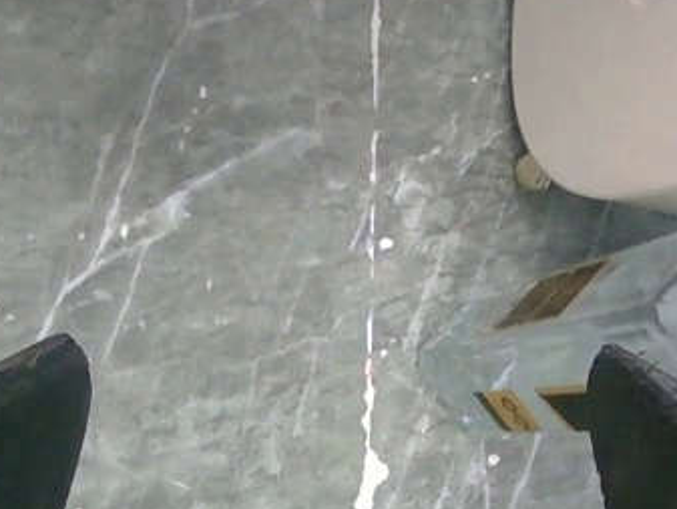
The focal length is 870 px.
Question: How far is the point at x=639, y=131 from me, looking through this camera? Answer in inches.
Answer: Around 16.3in.

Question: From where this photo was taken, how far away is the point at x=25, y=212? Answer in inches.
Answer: It's roughly 15.8in from the lens.

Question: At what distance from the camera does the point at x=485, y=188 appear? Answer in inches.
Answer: 20.5in.

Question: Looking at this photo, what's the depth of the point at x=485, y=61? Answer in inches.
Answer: That's 20.9in.

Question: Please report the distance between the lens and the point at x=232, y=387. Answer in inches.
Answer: That's 17.2in.

